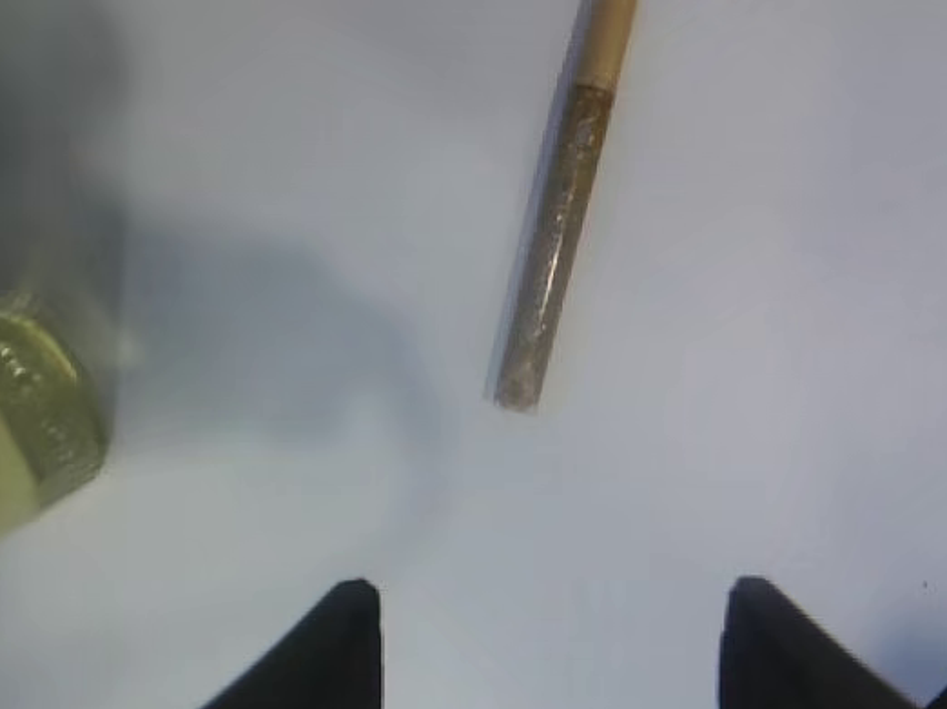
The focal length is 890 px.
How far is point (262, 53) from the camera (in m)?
0.266
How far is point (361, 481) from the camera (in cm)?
29.0
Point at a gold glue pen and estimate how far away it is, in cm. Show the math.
Position in the image: (588, 109)
Edges: (541, 197), (587, 208)
Size in pixels = sqrt((587 - 541)^2 + (208 - 197)^2) = 47 px
Real size: about 1.4 cm
Distance from the camera = focal length * real size / size in pixels = 890 * 1.4 / 47 = 26.5 cm
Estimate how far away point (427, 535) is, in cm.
29.4
